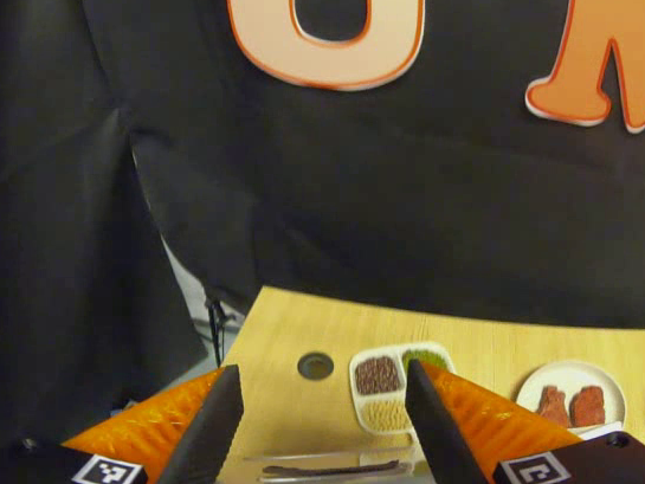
Query: Depth estimate for the surface at column 451, row 152, please. [inches] Format: JSON
Result: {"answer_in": 19.6}
Query: How far is the surface at column 421, row 182 from me, looking through this camera? [inches] Format: JSON
Result: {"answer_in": 21.9}
Query: The surface at column 169, row 234 or the surface at column 152, row 114, which one's closer? Format: JSON
Result: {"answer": "surface at column 152, row 114"}
Query: Check if the surface at column 380, row 103 is closer to camera than the surface at column 238, row 276. Format: JSON
Result: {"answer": true}
Query: I'm wondering how far the surface at column 380, row 103 is from the surface at column 84, row 149. [inches] Format: JSON
Result: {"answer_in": 21.3}
Query: I want to know how far the surface at column 451, row 152 is from the surface at column 421, row 182. [inches] Format: JSON
Result: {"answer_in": 3.0}
